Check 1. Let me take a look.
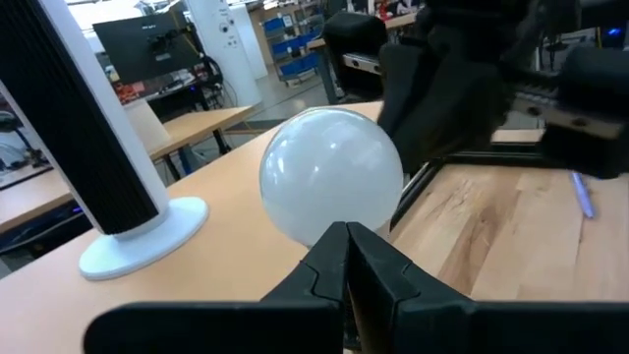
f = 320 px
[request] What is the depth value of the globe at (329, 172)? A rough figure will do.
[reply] Approximately 12cm
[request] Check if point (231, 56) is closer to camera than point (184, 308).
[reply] No
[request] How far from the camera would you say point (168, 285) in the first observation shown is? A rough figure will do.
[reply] Approximately 56cm
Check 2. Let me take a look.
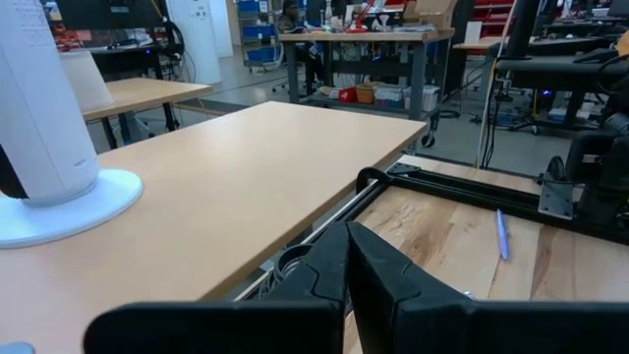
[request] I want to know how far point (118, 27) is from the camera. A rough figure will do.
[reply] Approximately 213cm
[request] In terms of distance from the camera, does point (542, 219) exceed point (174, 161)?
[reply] No
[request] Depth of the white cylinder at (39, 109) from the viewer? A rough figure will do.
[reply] Approximately 55cm
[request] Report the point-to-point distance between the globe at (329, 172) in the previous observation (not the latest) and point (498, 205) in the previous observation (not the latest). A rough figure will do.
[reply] Approximately 49cm
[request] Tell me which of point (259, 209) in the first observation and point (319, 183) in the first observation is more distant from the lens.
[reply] Point (259, 209) in the first observation
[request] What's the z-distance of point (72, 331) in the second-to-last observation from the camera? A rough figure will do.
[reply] Approximately 52cm
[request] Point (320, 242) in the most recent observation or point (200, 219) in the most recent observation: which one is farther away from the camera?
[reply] Point (200, 219) in the most recent observation
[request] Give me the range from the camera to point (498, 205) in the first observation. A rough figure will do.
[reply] Approximately 51cm
